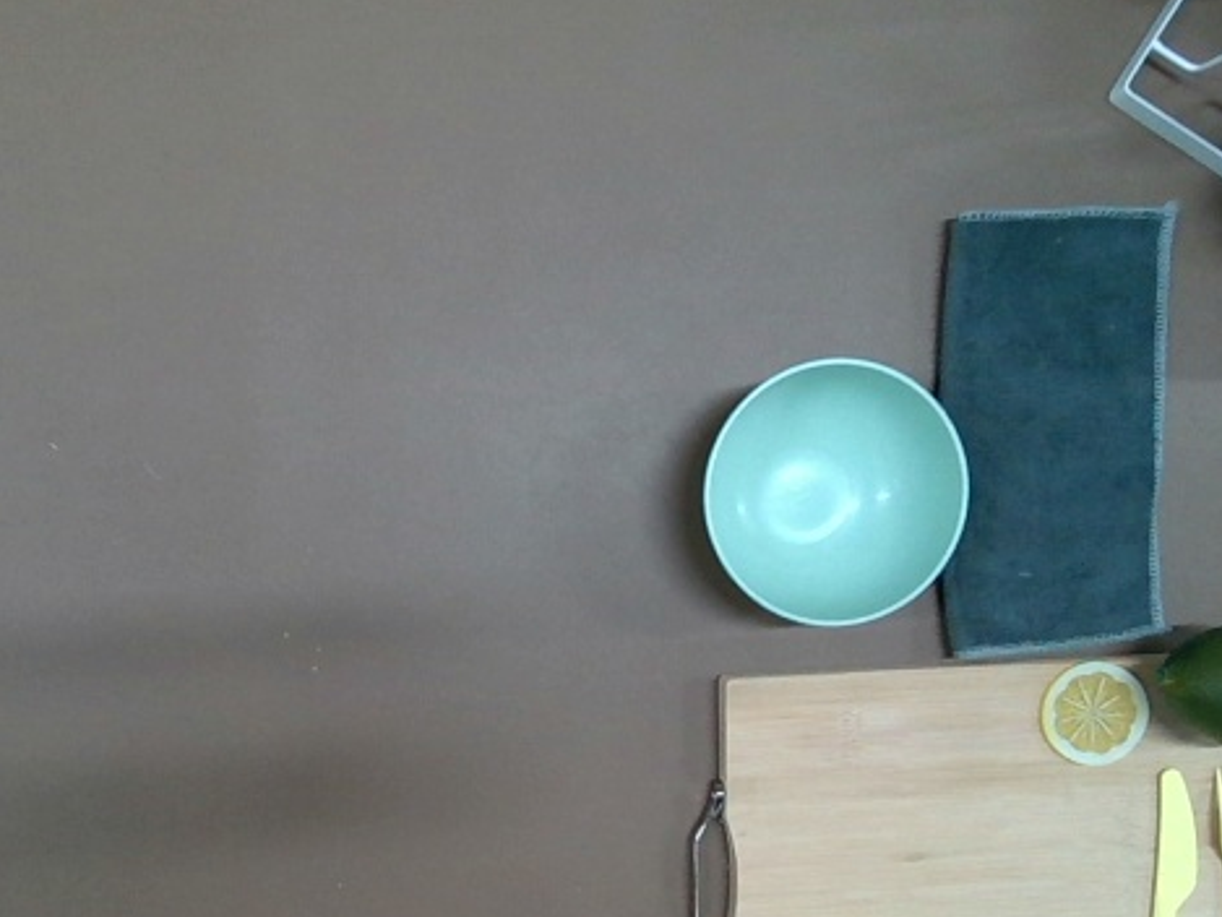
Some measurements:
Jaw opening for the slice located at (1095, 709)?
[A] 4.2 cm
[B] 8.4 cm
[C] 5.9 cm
[C] 5.9 cm
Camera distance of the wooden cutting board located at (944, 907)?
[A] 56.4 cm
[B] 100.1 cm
[A] 56.4 cm
